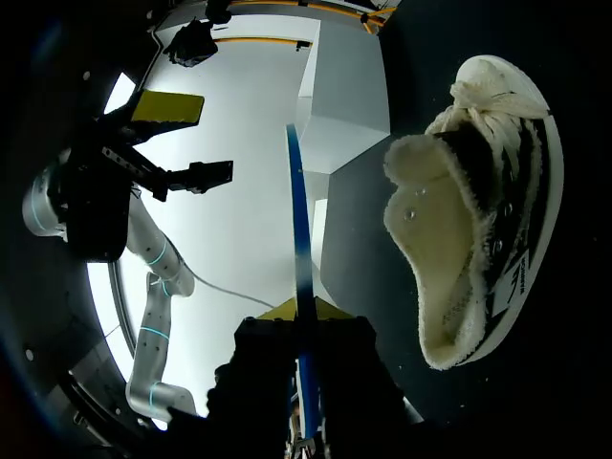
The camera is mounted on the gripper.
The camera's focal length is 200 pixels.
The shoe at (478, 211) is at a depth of 0.055 m.
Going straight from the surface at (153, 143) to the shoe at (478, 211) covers 1.818 m.
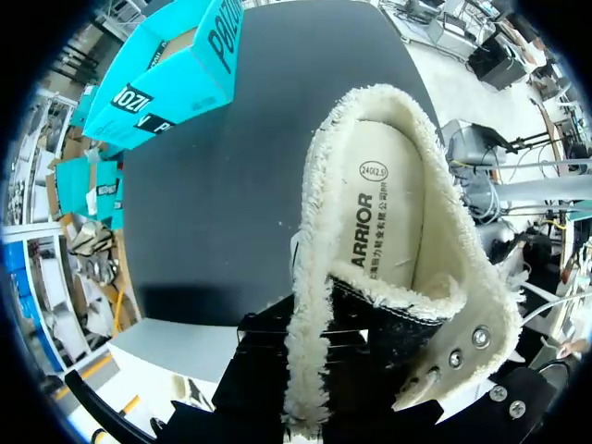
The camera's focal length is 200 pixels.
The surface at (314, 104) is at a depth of 0.275 m.
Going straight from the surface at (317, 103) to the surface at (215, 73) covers 0.174 m.
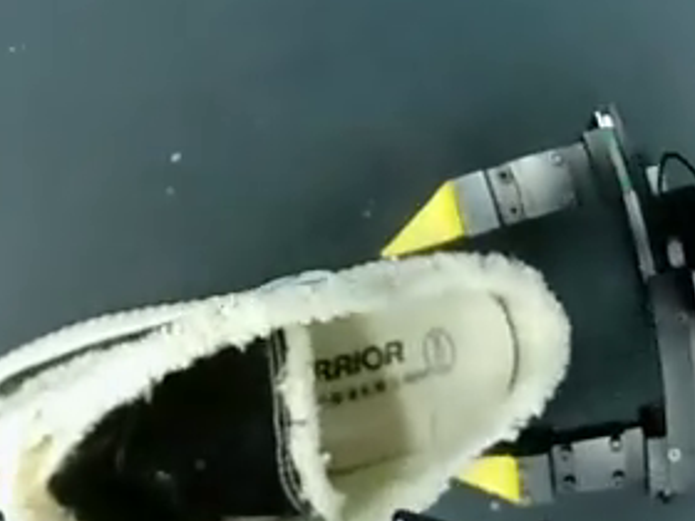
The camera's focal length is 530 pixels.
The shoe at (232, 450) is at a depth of 0.179 m.
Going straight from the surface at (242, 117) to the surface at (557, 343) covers 0.155 m.
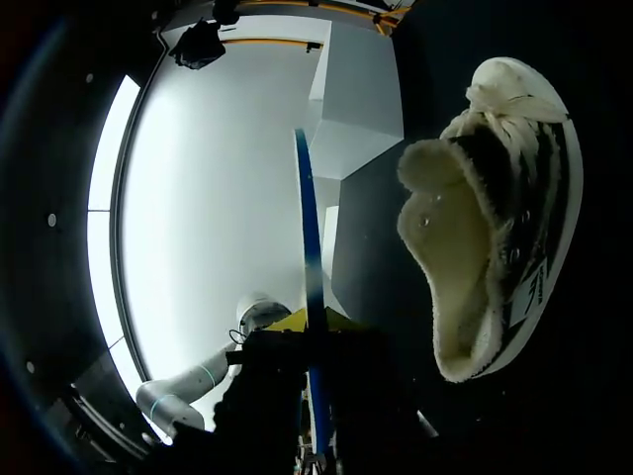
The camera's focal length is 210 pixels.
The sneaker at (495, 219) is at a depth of 0.056 m.
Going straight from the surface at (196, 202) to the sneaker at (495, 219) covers 1.512 m.
